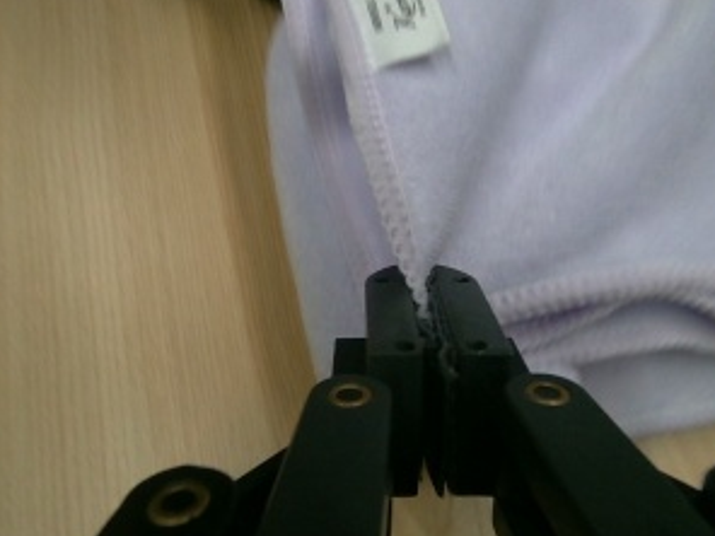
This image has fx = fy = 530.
1. Could you check if the point at (1, 184) is closer to the camera than 0.3 m?
Yes
2. The point at (76, 532) is how far from the camera?
About 0.128 m.
3. How far from the camera would you say the point at (148, 68) is?
I'd estimate 0.182 m.
4. More than 0.2 m between the camera and the point at (484, 348)?
No
